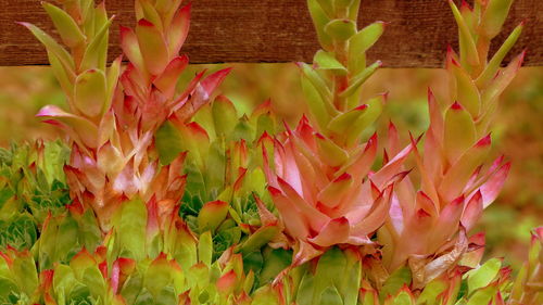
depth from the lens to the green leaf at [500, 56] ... 22 inches
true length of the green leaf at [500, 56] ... 1 inch
